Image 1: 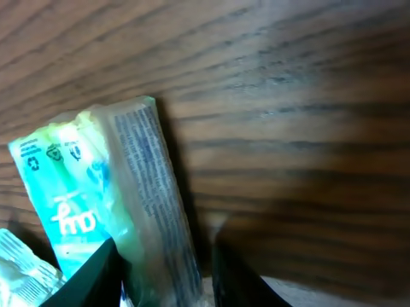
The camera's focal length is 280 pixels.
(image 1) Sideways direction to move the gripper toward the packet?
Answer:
Left.
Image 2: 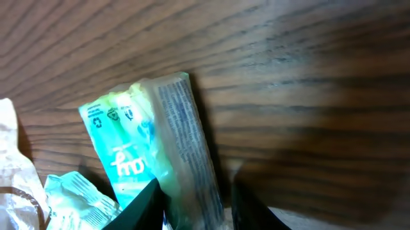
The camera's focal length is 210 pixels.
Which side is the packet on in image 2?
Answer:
Left.
